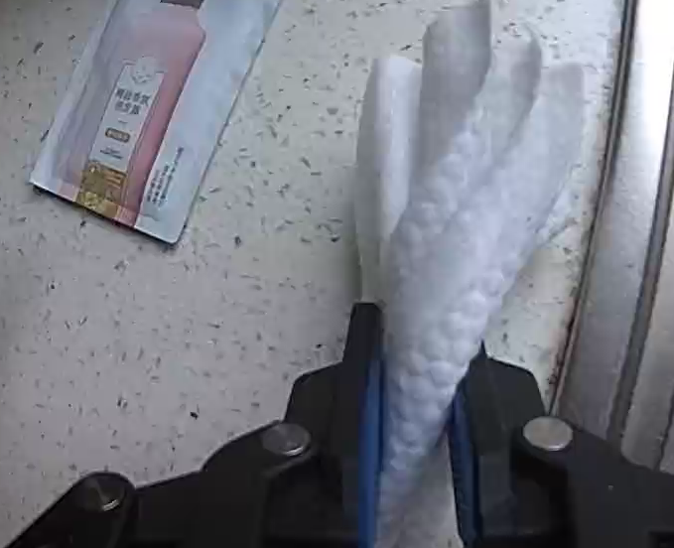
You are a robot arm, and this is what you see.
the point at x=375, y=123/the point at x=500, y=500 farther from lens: the point at x=375, y=123
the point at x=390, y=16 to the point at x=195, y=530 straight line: 14.0cm
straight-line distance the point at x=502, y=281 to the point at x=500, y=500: 5.0cm
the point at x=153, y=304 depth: 16.0cm
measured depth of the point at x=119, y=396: 15.9cm
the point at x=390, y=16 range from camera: 15.8cm
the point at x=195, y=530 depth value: 7.3cm
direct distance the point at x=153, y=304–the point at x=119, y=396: 2.8cm
